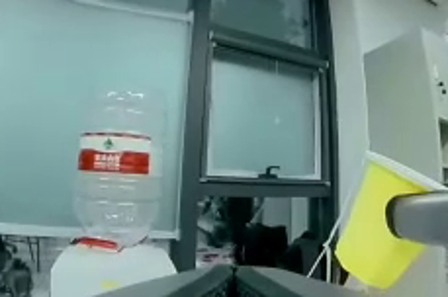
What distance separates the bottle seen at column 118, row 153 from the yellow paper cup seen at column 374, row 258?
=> Roughly 63.3cm.
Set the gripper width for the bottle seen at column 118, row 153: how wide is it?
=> Roughly 20.8cm.
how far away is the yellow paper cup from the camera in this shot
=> Roughly 17.1cm.
